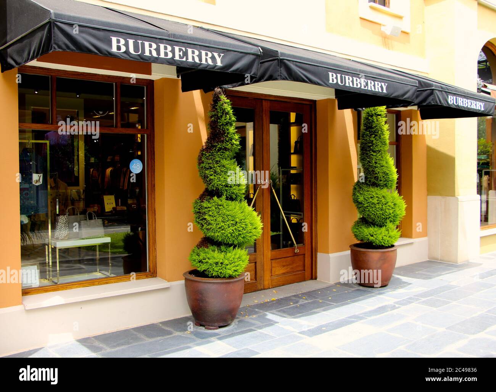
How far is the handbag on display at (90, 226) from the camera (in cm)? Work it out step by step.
Endpoints: (91, 211), (91, 238)
Actual size ≈ 31.2 cm
Size in pixels = 238 - 211 = 27 px
Focal length ≈ 470 px
Distance = focal length × actual size / size in pixels = 470 × 31.2 / 27 = 543.1 cm
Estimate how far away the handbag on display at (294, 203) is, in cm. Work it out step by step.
Endpoints: (293, 194), (293, 211)
Actual size ≈ 27.9 cm
Size in pixels = 211 - 194 = 17 px
Distance = focal length × actual size / size in pixels = 470 × 27.9 / 17 = 771.4 cm
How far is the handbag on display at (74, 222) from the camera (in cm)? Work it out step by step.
Endpoints: (73, 206), (74, 238)
Actual size ≈ 37.0 cm
Size in pixels = √((74 - 73)² + (238 - 206)²) = 32 px
Distance = focal length × actual size / size in pixels = 470 × 37.0 / 32 = 543.4 cm
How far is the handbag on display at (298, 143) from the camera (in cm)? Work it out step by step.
Endpoints: (299, 135), (297, 154)
Actual size ≈ 30.6 cm
Size in pixels = √((299 - 297)² + (154 - 135)²) = 19 px
Distance = focal length × actual size / size in pixels = 470 × 30.6 / 19 = 756.9 cm
